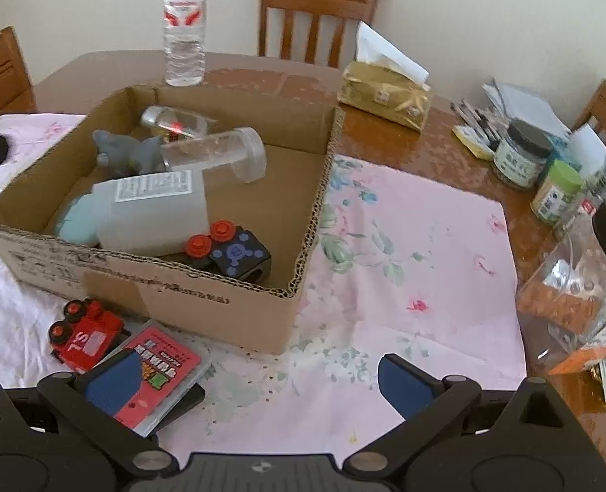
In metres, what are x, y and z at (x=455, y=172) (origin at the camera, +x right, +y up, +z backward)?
(0.201, 0.097, -0.445)

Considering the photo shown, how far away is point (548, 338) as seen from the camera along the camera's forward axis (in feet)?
0.849

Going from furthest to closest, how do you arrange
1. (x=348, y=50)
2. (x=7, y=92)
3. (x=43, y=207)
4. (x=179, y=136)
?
1. (x=348, y=50)
2. (x=7, y=92)
3. (x=179, y=136)
4. (x=43, y=207)

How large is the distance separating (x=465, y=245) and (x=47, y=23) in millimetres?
1779

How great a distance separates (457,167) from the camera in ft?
1.490

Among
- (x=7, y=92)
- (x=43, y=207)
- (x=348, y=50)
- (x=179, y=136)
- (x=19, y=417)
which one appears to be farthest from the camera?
(x=348, y=50)

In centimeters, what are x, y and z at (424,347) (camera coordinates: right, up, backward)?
(9.7, -7.7, -26.9)

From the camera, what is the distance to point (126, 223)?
22.7cm

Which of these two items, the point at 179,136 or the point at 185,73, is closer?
the point at 179,136

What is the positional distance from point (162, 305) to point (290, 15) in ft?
3.783

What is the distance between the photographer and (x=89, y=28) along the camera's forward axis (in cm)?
113.8

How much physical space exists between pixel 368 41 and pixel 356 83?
0.222ft

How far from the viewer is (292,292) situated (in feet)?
0.633

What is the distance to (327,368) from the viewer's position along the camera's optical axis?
248 mm

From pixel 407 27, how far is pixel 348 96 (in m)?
0.819

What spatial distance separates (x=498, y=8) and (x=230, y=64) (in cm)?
99.5

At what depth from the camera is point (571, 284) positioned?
0.874 feet

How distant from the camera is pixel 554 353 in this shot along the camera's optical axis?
251 mm

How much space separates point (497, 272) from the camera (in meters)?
0.334

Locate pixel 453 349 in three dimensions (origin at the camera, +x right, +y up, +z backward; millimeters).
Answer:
(123, -81, -270)

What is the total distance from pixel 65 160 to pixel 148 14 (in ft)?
3.927

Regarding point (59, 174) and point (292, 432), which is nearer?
point (292, 432)

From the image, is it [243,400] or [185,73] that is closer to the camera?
[243,400]
